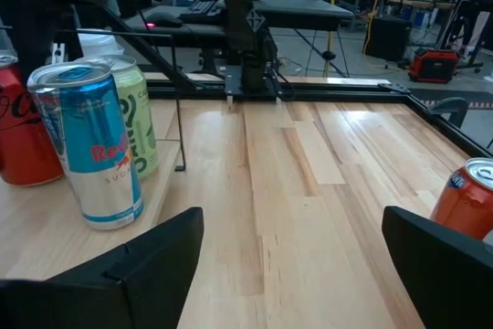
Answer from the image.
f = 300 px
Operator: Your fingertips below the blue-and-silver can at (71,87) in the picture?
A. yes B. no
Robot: A
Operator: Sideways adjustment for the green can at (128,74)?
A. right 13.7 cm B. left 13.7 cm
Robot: B
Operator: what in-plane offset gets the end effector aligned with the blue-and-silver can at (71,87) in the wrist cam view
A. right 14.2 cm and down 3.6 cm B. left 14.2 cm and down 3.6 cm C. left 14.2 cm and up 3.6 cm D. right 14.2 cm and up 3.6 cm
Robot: C
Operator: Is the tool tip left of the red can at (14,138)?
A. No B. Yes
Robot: A
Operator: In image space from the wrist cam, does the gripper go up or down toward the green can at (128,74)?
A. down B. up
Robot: B
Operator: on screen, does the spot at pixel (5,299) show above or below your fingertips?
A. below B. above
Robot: A
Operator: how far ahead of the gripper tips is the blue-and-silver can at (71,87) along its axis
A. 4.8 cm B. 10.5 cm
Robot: B
